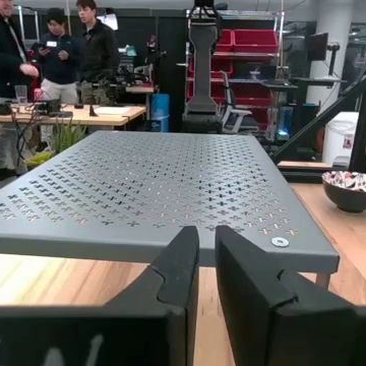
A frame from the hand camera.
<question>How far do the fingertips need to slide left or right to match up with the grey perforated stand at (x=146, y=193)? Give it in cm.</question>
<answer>left 3.5</answer>
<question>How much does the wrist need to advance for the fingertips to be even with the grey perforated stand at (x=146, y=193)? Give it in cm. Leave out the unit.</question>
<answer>13.5</answer>
